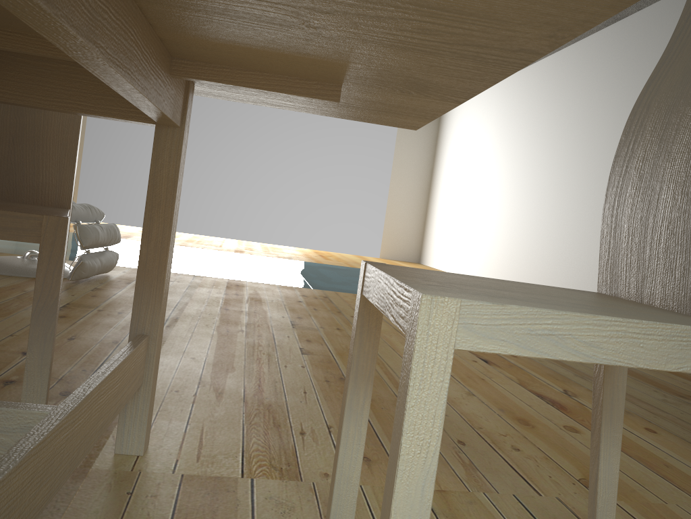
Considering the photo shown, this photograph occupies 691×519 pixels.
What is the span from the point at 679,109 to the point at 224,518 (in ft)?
3.04

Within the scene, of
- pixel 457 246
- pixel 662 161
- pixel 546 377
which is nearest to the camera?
pixel 662 161

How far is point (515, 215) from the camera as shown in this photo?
638cm

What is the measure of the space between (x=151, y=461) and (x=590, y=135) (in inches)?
193

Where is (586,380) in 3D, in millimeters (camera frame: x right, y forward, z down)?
(963, 2387, 555)

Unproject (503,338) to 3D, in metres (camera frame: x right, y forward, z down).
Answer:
(0.16, 0.59, 0.10)

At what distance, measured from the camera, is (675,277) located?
0.80 metres

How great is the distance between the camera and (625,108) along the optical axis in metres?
4.72

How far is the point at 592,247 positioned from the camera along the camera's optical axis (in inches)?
193

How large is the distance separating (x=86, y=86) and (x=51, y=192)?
376 millimetres

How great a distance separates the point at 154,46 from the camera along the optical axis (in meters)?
0.83

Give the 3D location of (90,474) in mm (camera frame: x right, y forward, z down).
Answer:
(-445, 1044, 405)

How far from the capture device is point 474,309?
58 cm

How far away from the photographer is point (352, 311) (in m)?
3.39

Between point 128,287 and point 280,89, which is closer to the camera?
point 280,89

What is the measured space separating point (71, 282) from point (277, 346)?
4.59ft

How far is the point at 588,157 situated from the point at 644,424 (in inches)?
146

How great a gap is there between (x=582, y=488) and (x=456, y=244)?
681 centimetres

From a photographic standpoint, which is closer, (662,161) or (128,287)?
(662,161)

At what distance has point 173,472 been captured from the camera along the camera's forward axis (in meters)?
1.09

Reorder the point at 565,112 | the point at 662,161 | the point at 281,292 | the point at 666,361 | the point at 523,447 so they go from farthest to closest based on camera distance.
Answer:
the point at 565,112 > the point at 281,292 > the point at 523,447 > the point at 662,161 > the point at 666,361

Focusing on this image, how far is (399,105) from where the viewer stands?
109cm

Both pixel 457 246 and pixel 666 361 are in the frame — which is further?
pixel 457 246
